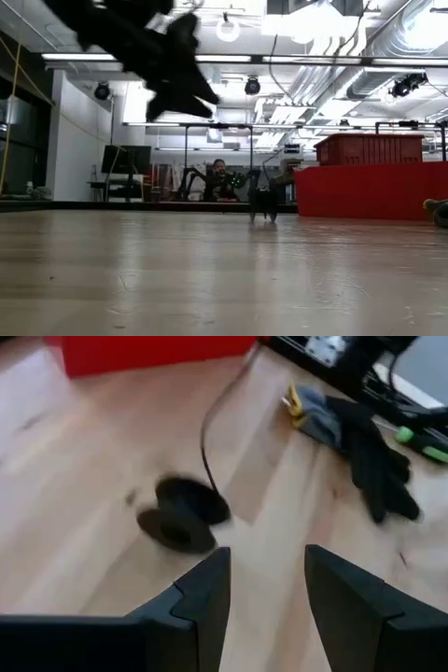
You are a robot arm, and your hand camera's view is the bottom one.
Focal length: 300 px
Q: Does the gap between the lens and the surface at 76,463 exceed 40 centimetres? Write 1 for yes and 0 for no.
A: 0
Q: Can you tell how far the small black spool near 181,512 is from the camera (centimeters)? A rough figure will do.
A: 24
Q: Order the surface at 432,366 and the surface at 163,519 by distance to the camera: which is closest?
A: surface at 163,519
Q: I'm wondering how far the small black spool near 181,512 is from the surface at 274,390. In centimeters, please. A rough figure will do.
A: 28
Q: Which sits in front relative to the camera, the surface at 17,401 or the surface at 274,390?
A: surface at 17,401
